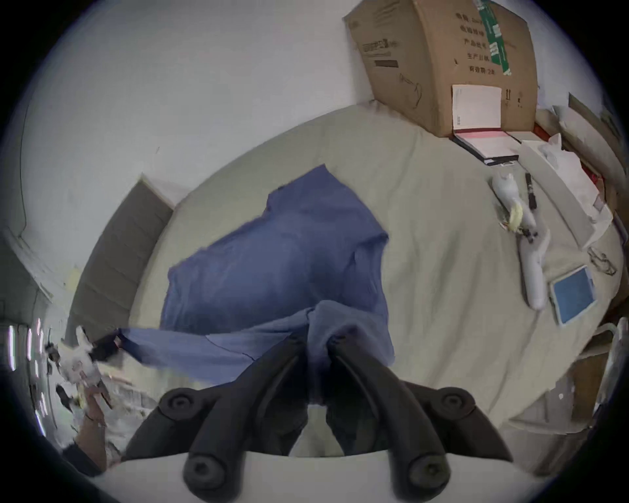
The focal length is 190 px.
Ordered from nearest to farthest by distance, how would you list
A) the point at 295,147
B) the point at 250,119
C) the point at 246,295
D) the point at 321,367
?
the point at 321,367 → the point at 246,295 → the point at 295,147 → the point at 250,119

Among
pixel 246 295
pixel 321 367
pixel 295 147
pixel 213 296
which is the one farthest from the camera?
pixel 295 147

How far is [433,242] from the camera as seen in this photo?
251mm

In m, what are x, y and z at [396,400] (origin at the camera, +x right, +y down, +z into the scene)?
(0.027, 0.049, 0.045)

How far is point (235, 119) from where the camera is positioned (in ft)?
2.537

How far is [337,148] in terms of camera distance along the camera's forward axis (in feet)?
1.691

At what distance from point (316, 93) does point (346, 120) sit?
0.959ft

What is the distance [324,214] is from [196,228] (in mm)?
557

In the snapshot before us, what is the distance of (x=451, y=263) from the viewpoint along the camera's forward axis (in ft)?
0.732

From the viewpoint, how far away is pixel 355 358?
0.072 meters

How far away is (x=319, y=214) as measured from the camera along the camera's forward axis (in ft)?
1.218

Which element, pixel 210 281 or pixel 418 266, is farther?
pixel 210 281

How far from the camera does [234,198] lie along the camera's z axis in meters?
0.611

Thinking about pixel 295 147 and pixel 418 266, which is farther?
pixel 295 147

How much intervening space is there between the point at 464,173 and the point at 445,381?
1.273ft

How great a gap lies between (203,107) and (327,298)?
1112 millimetres

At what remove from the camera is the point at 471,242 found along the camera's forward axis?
0.222m

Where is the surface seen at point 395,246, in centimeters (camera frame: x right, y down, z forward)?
(12.8, -0.9, 27.6)

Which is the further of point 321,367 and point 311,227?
point 311,227

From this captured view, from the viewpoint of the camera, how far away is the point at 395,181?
34.8cm

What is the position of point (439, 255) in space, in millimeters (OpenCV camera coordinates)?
(187, 6, 237)

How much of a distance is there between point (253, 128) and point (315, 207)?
808 millimetres

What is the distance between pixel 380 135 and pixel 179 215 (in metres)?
1.101
